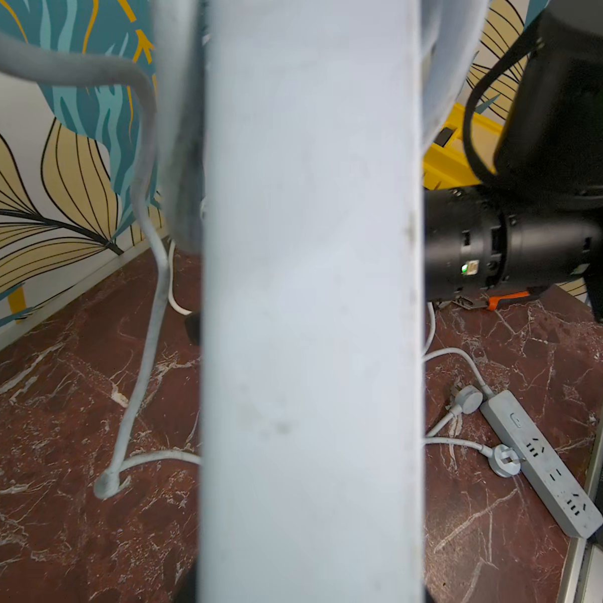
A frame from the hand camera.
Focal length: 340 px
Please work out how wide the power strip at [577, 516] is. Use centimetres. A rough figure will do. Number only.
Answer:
5
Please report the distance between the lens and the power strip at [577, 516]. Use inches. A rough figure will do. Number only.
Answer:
17
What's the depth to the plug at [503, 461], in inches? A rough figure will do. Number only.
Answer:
18
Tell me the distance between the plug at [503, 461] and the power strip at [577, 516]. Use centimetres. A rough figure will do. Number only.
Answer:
10
